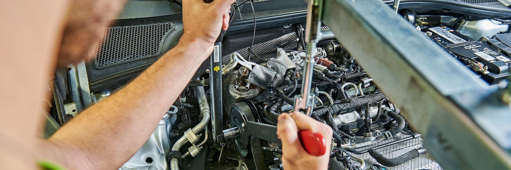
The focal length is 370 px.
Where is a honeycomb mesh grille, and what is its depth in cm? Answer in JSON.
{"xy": [131, 43], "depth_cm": 138.0}
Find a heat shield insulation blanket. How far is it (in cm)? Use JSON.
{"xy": [271, 71], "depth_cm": 149.1}
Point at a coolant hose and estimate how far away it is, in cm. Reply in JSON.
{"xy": [397, 159], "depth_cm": 124.9}
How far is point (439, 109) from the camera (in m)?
0.45
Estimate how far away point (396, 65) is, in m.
0.49
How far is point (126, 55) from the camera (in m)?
1.33
